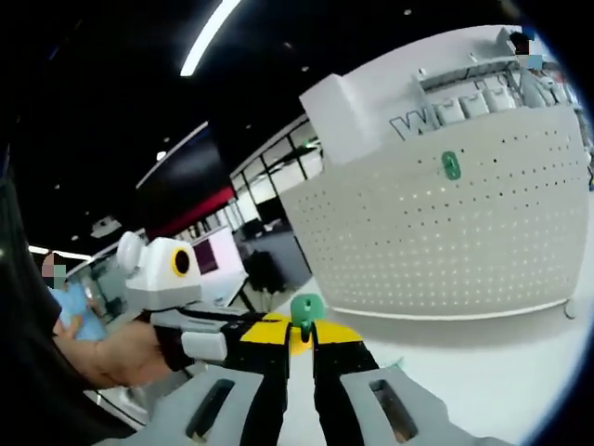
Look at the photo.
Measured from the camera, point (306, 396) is 0.29 meters away.
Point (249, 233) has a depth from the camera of 3.08 meters.
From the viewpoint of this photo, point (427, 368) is 0.23 meters away.
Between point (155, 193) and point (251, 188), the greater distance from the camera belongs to point (251, 188).
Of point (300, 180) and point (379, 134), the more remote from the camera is point (300, 180).
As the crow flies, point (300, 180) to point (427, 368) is 4.20 meters.
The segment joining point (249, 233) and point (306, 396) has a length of 2.92 meters.
